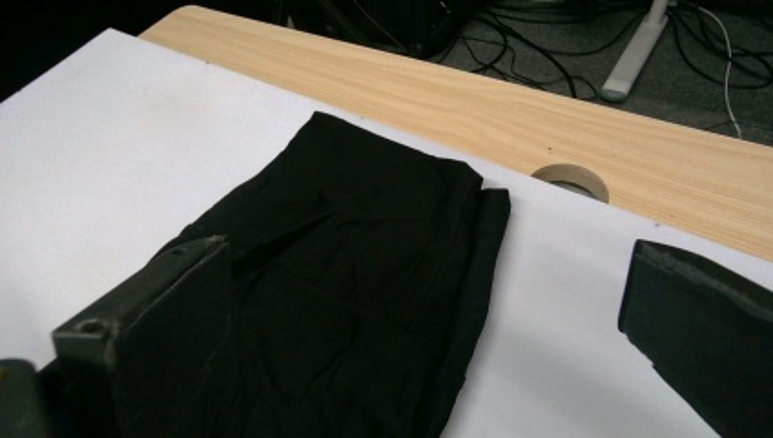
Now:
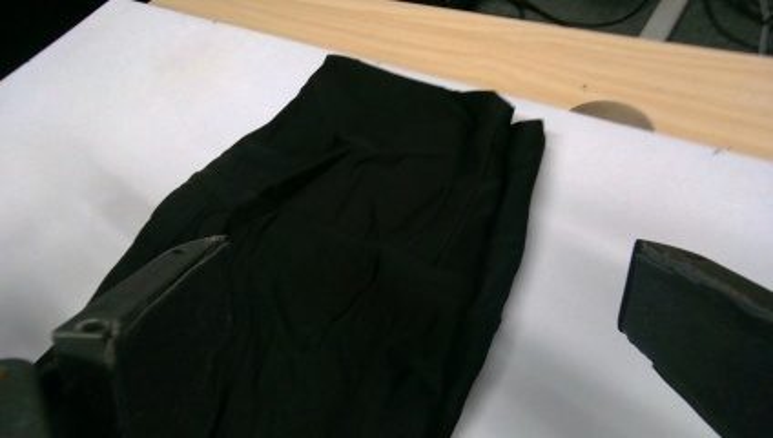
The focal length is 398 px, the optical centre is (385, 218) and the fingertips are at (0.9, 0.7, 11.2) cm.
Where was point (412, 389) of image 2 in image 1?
out of view
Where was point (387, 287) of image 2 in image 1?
[364, 347]
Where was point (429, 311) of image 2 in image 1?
[401, 372]
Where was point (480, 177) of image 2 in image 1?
[450, 244]
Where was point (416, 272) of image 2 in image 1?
[391, 335]
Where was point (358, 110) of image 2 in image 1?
[342, 168]
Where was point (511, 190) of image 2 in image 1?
[477, 256]
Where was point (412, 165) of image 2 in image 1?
[391, 228]
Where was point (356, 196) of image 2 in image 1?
[338, 257]
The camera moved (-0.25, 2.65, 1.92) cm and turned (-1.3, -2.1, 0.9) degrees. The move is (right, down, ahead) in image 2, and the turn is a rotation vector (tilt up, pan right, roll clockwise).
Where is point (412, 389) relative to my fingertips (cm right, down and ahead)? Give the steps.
Match in image 1: out of view, so can't triangulate
Depth by eye ≈ 14.5 cm
Right of the camera = (x - centre x) × depth / focal length = (412 - 385) × 14.5 / 398 = 1.0 cm
Down from the camera = (y - centre y) × depth / focal length = (389 - 218) × 14.5 / 398 = 6.2 cm
Offset = (right, down, depth) - fingertips = (1.0, 6.2, 14.5) - (0.9, 0.7, 11.2) = (0.1, 5.5, 3.3) cm
Between the fingers? no
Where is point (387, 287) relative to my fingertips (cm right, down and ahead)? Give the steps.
Match in image 1: (364, 347)
Lens distortion: small
Without the rotation = (364, 347) rotated by (1.3, 2.1, -0.9) degrees = (381, 337)
Disparity in y = 337 - 287 = 50 px
Pixels from centre = 337 - 218 = 119 px
Depth = (focal length × move down - pixels from centre × move ahead) / disparity = (398 × 2.65 - 119 × 1.92) / 50 = (1054.7 - 228.48) / 50 = 826.22 / 50 = 16.5 cm
Right of the camera = (x - centre x) × depth / focal length = (387 - 385) × 16.5 / 398 = 0.1 cm
Down from the camera = (y - centre y) × depth / focal length = (287 - 218) × 16.5 / 398 = 2.9 cm
Offset = (right, down, depth) - fingertips = (0.1, 2.9, 16.5) - (0.9, 0.7, 11.2) = (-0.8, 2.2, 5.3) cm
Between the fingers? no
